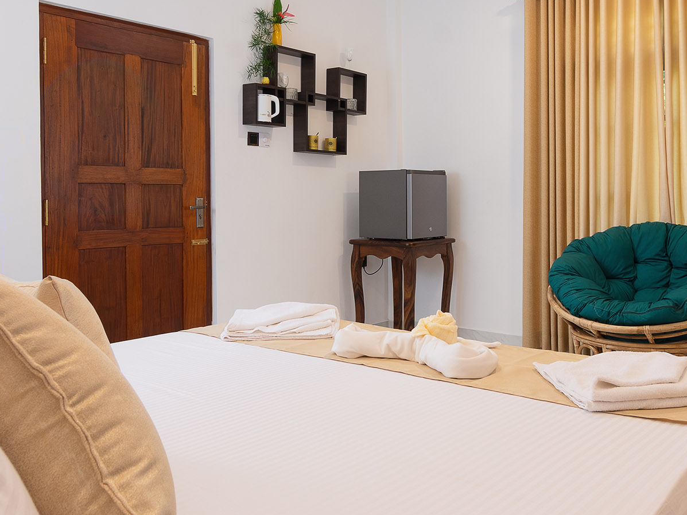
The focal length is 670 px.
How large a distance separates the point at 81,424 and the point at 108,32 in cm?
316

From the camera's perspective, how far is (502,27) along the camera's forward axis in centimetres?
444

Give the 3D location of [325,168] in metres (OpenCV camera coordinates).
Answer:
(-0.11, -0.63, 4.66)

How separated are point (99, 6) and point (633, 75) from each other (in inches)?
118

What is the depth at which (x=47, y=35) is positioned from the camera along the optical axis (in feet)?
10.7

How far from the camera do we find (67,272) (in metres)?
3.43

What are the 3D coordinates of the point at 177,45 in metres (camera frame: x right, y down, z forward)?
(-0.91, -1.20, 3.79)

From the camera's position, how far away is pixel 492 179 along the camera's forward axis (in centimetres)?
458

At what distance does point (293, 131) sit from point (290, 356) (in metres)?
2.49

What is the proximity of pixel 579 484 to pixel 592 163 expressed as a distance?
10.4ft

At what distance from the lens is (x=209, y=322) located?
401 centimetres

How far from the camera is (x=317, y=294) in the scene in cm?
464

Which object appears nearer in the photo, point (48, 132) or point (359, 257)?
point (48, 132)

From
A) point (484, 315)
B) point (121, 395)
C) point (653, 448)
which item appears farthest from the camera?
point (484, 315)

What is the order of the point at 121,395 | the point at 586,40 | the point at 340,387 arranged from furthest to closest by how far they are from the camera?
the point at 586,40, the point at 340,387, the point at 121,395

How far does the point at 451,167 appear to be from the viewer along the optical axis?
4.81 metres

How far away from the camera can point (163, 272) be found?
381 centimetres

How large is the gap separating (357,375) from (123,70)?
2398 mm

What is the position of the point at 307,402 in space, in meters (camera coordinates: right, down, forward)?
(-0.08, 0.35, 1.69)

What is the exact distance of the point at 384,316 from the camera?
515 centimetres

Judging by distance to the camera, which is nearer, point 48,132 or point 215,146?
point 48,132

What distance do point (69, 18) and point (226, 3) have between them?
958 mm

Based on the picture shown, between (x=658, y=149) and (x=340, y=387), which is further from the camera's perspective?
(x=658, y=149)
